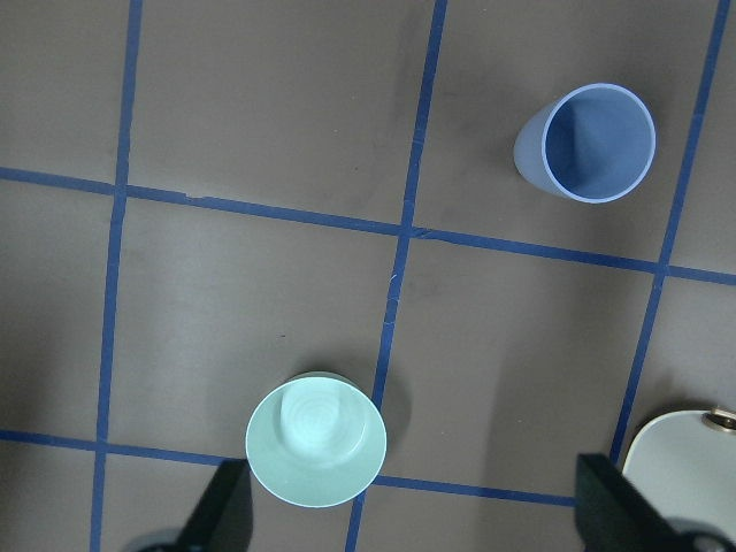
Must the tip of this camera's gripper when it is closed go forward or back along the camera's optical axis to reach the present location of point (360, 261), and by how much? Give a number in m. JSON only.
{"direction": "forward", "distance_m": 0.308}

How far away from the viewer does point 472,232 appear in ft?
1.536

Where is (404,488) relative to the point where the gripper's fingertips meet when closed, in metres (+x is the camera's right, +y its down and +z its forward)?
(0.021, 0.144, 0.351)

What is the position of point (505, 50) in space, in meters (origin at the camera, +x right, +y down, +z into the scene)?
(0.112, -0.189, 0.441)

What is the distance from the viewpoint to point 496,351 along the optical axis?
1.603 feet

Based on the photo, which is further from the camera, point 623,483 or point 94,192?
point 94,192

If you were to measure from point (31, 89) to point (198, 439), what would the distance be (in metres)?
0.330

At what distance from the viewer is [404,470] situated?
50.7 centimetres

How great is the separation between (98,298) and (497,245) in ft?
1.153

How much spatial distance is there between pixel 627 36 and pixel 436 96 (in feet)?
0.546

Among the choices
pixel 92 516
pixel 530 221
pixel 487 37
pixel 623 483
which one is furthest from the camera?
pixel 92 516

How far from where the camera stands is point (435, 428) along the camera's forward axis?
1.641ft

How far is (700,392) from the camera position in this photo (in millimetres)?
505

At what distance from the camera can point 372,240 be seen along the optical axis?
1.528ft

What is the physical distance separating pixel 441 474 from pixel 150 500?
0.901 ft

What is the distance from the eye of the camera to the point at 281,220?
45.9 cm

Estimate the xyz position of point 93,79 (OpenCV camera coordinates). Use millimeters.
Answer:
(-225, -161, 433)

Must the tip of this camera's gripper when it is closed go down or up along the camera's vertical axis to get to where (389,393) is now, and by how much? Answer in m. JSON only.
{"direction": "down", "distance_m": 0.049}

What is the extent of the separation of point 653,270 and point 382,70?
0.979 feet

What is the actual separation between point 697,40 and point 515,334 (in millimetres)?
291

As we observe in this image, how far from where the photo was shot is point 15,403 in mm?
476

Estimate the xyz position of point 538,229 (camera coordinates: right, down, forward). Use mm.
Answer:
(149, -43, 470)

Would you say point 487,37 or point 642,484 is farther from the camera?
point 642,484

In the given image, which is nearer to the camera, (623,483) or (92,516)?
(623,483)

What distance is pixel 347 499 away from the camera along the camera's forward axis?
463 millimetres

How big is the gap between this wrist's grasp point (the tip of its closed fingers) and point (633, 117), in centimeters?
31.6

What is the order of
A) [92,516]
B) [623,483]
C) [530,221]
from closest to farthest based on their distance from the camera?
[623,483] < [530,221] < [92,516]
